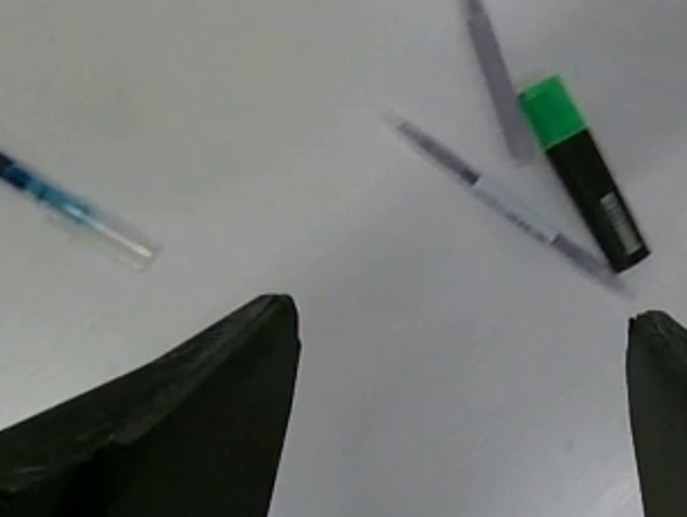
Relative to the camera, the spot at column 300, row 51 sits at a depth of 42.7 centimeters.
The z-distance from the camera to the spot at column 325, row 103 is 42.5 centimeters.
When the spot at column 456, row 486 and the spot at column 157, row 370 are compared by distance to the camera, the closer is the spot at column 157, row 370.
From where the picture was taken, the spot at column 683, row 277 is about 45.2 centimeters away.
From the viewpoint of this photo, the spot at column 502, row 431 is 41.2 centimeters away.
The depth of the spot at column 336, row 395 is 39.8 centimeters.
